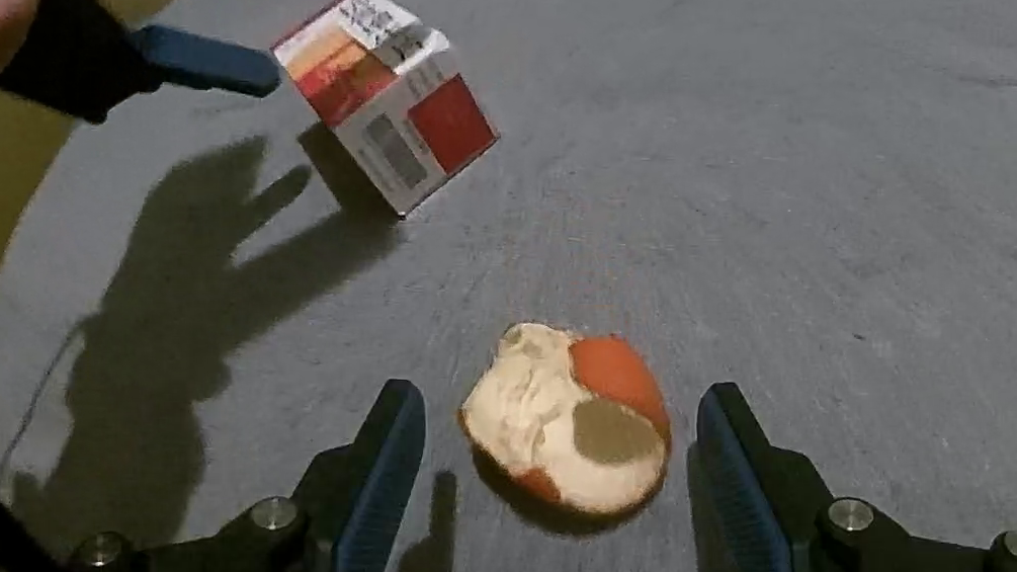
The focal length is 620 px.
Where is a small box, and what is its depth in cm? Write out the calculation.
Position in the image: (384, 79)
Edge pixels: (334, 133), (449, 41)
Size in the image = sqrt((449 - 334)^2 + (133 - 41)^2) = 147 px
Real size: about 4.4 cm
Depth = focal length * real size / size in the image = 620 * 4.4 / 147 = 18.6 cm
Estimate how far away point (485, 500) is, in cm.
14.2
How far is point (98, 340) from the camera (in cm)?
22.2
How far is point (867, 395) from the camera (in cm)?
12.9
